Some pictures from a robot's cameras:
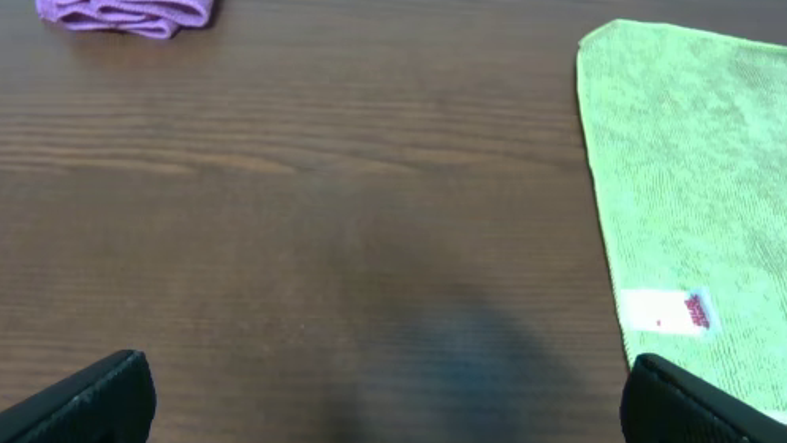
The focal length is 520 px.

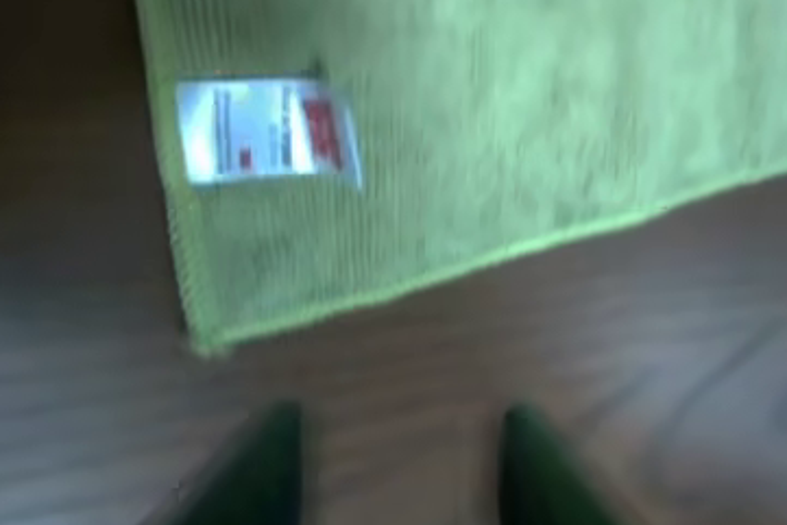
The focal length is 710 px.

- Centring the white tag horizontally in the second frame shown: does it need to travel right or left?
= right
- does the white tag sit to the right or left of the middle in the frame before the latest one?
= right
